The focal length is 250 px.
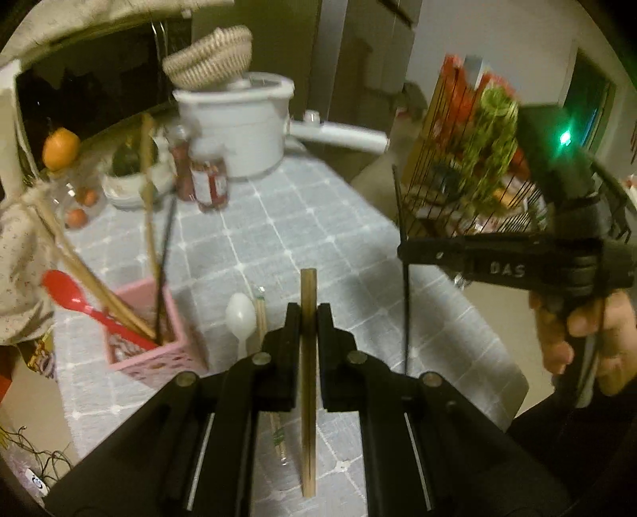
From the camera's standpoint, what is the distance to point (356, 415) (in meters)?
0.212

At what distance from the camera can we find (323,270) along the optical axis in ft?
1.112

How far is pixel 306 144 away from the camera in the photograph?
2.005 feet

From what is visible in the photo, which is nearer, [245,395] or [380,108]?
[245,395]

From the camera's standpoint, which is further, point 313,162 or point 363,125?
point 363,125

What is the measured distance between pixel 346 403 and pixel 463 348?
0.294 m

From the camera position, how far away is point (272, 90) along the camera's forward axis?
343 millimetres

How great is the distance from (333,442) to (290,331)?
186 millimetres

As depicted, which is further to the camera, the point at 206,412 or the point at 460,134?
the point at 460,134

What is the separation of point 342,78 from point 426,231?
1.479 ft

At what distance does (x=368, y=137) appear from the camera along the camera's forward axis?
43.2cm

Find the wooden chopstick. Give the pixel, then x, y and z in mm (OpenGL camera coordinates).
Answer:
(308, 377), at (1, -63, -109)

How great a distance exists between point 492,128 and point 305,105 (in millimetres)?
452

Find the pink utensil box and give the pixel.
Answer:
(159, 341)

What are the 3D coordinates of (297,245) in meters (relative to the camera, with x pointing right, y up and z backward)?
(-0.014, 0.007, -0.364)

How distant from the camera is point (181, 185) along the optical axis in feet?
1.212

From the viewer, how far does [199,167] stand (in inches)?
12.53

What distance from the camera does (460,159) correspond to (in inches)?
16.74

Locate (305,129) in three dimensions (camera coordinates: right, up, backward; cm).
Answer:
(-0.4, 23.0, -42.7)
